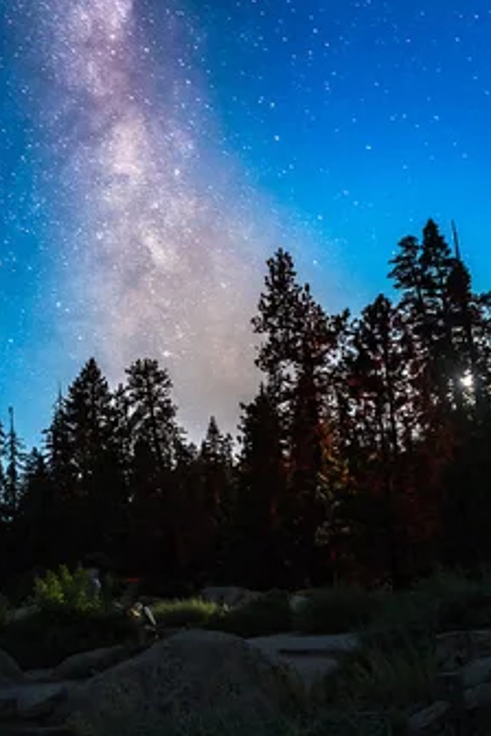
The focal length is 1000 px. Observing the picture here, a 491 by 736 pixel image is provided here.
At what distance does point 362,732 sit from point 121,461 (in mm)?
47141

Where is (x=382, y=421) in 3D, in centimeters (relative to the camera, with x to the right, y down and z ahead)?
(408, 162, 2995)

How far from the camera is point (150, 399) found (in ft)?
174

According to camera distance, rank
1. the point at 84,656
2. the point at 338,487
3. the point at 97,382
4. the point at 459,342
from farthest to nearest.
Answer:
the point at 97,382 → the point at 459,342 → the point at 338,487 → the point at 84,656

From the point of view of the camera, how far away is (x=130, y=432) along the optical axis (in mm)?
52990

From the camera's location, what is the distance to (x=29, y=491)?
54.5m

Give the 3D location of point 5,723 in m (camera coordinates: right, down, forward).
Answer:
(-1.74, 2.57, 6.96)

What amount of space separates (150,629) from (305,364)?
2696 cm

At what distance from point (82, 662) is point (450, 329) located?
116 ft

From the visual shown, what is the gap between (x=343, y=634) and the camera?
489 inches

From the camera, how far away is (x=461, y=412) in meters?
27.3

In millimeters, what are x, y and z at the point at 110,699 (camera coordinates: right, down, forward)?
(-958, 2361, 6888)

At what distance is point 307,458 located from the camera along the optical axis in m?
36.9

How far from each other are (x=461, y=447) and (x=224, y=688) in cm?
1888

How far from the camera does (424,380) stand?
31376mm

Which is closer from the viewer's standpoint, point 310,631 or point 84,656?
point 84,656

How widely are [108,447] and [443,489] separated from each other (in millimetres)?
30274

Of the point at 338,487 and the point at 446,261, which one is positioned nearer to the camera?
the point at 338,487

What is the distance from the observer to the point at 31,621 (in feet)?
44.8

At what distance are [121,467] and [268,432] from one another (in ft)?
48.7

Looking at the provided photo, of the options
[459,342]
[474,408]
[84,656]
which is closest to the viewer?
[84,656]

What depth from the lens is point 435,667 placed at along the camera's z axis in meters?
7.48
